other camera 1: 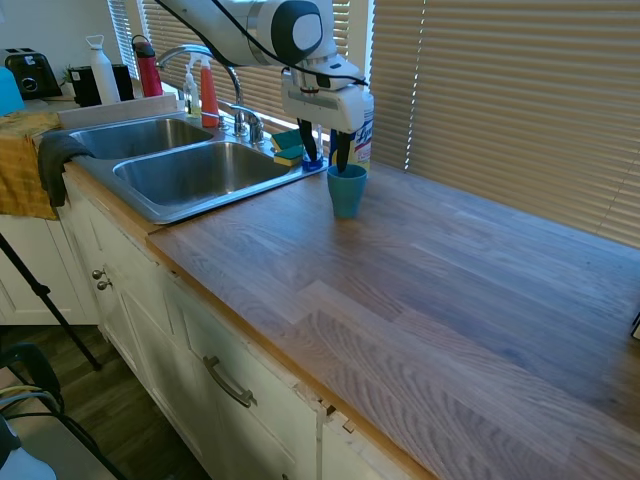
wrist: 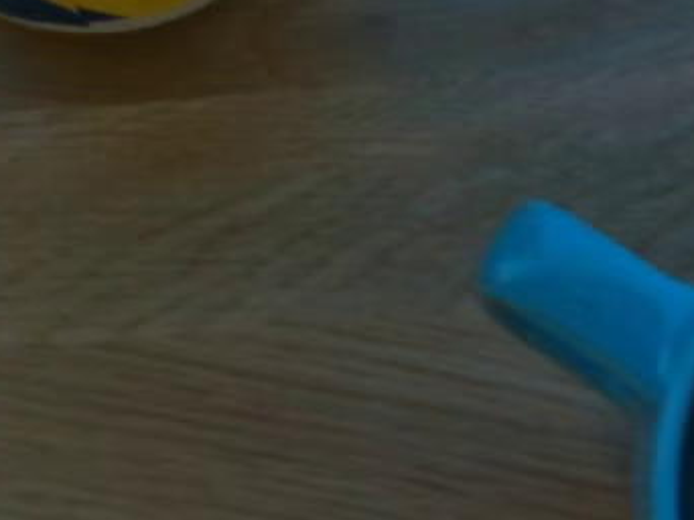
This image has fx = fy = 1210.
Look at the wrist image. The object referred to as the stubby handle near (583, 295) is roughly 1 inch long.
